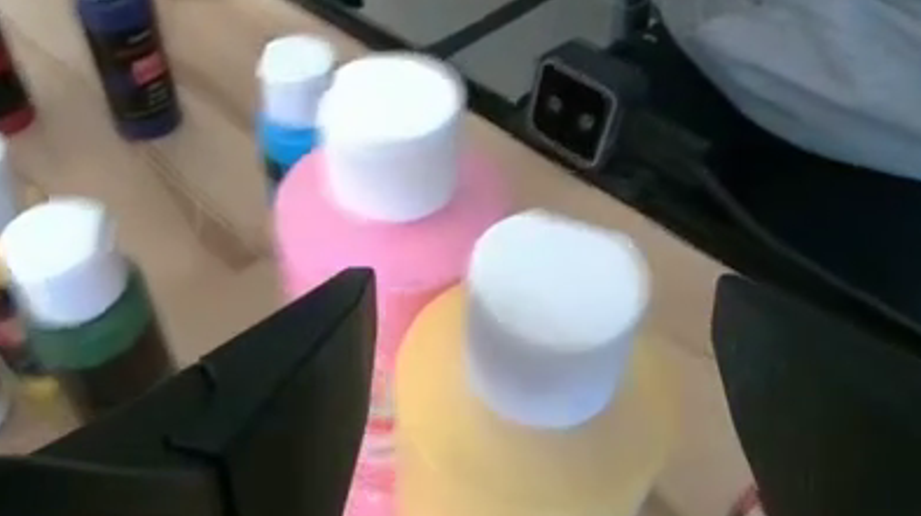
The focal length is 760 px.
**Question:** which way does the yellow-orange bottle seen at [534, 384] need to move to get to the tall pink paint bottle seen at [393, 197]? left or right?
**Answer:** Left.

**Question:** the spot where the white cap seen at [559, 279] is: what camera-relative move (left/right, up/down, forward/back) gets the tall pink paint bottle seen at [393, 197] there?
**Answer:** Right by 2.8 cm, down by 1.2 cm, back by 3.2 cm.

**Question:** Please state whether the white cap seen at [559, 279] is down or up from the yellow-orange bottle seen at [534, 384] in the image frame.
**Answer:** Up.

